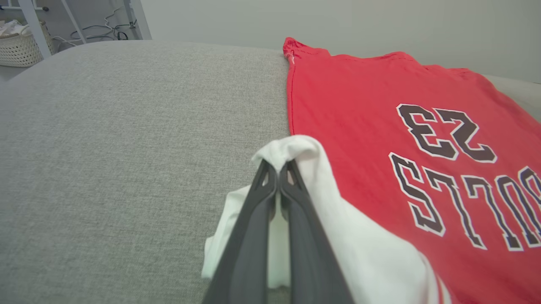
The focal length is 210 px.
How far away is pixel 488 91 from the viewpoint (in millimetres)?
291

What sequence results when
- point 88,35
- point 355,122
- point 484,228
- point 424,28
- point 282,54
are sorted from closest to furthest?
1. point 484,228
2. point 355,122
3. point 282,54
4. point 424,28
5. point 88,35

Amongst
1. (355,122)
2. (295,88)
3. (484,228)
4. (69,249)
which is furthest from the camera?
(295,88)

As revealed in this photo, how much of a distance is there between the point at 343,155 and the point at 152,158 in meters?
0.162

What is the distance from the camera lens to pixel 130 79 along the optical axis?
24.3 cm

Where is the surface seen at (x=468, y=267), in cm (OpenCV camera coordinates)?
(13.4, 8.2, 12.9)

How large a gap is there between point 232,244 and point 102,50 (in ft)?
1.278

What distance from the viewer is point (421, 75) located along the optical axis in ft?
1.033

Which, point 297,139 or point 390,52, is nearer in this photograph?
point 297,139

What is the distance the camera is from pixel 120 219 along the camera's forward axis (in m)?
0.135

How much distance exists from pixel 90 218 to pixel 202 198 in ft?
0.244

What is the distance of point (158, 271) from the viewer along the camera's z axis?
0.118m

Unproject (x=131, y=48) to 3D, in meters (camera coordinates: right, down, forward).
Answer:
(-0.212, -0.151, 0.311)

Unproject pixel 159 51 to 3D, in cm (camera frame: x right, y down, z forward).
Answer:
(-16.3, -14.2, 30.5)

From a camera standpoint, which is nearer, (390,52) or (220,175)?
(220,175)

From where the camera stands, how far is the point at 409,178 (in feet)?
0.555

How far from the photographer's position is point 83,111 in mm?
200

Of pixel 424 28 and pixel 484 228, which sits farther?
pixel 424 28

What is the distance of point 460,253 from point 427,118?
14.8cm

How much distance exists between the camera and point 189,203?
0.145m

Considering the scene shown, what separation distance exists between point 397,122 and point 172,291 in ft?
0.797

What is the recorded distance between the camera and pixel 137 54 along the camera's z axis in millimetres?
294

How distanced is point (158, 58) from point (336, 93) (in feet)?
0.811
